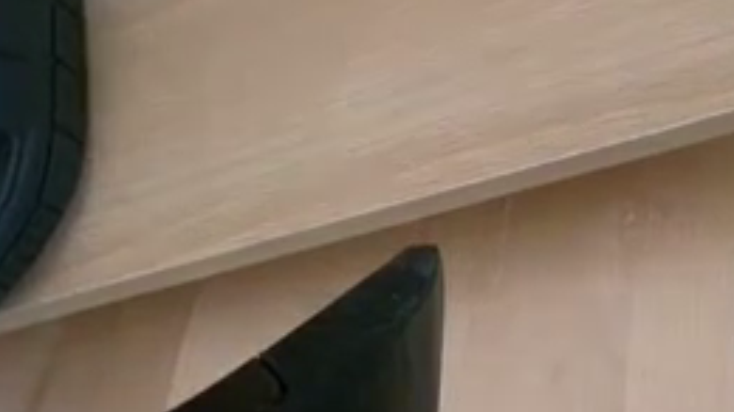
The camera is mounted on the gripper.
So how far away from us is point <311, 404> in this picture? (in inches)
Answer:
2.7 in
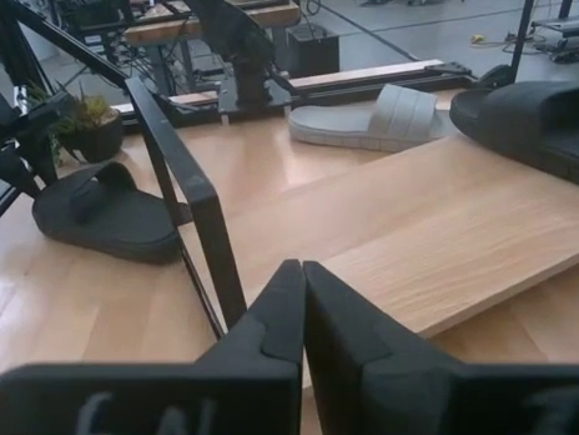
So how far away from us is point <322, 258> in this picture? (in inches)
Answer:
12.2 in
